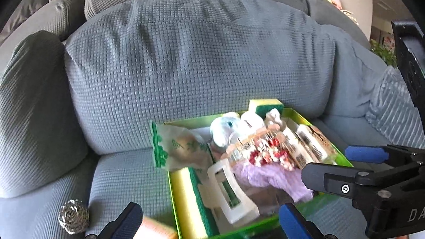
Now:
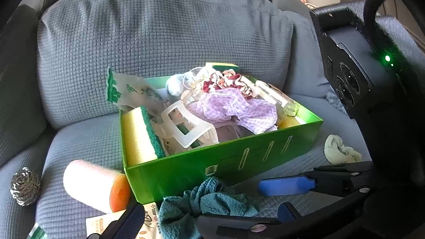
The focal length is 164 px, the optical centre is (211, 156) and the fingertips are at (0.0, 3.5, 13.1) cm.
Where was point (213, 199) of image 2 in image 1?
out of view
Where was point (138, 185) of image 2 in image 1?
out of view
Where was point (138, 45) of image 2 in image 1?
[179, 86]
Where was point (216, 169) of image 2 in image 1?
[254, 233]
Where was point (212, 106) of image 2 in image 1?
[257, 179]
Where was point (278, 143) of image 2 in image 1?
[311, 204]
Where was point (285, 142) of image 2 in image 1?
[318, 202]
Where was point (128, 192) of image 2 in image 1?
out of view
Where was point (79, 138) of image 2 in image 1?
[125, 174]
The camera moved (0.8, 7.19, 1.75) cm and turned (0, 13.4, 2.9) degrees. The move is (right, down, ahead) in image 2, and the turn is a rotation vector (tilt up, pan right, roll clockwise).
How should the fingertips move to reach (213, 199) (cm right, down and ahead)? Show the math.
Match in image 1: out of view, so can't triangulate
Estimated depth ≈ 12.4 cm
Right of the camera = (x − centre x) × depth / focal length = (213 − 211) × 12.4 / 164 = 0.2 cm
Down from the camera = (y − centre y) × depth / focal length = (199 − 156) × 12.4 / 164 = 3.3 cm
From the fingertips = (right, down, depth) − fingertips = (0.2, 3.3, 12.4) − (0.0, 3.5, 13.1) = (0.2, -0.2, -0.7) cm
Between the fingers? yes
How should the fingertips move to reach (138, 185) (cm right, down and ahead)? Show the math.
Match in image 1: out of view, so can't triangulate
Estimated depth ≈ 11.6 cm
Right of the camera ≈ -5.5 cm
Down from the camera ≈ 2.3 cm
From the fingertips = (right, down, depth) − fingertips = (-5.5, 2.3, 11.6) − (0.0, 3.5, 13.1) = (-5.5, -1.2, -1.5) cm
Between the fingers? no
